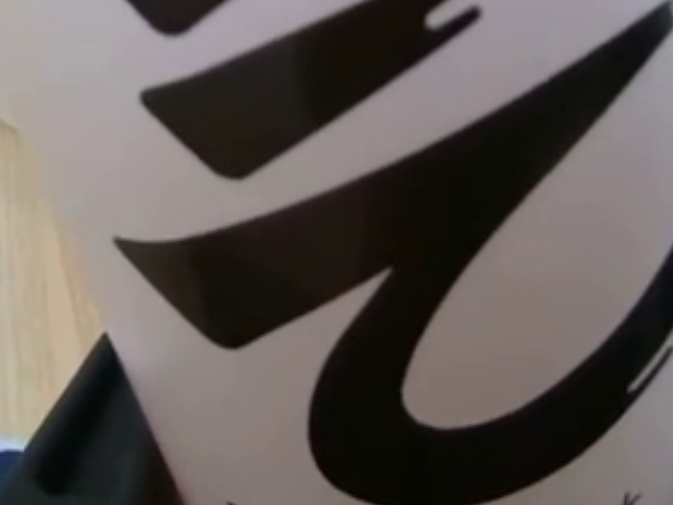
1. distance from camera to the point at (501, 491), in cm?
About 6.8cm
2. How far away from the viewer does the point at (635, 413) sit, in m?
About 0.067m
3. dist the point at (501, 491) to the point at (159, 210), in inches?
About 1.5in
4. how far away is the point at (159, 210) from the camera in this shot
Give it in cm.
About 6.0cm
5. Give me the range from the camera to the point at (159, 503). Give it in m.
About 0.083m
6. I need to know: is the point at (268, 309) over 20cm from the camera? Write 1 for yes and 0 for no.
0
